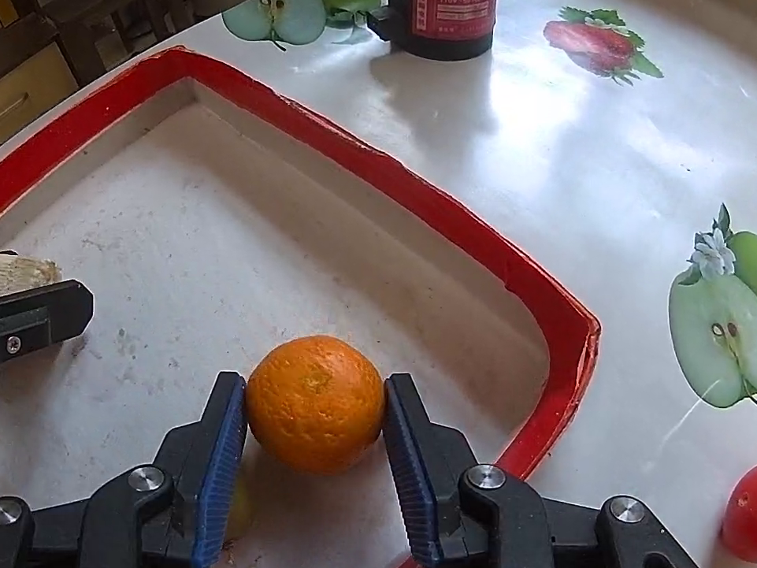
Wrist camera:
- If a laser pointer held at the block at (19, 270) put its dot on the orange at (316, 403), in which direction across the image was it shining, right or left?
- right
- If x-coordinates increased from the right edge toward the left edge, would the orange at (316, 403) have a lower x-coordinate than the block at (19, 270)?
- yes
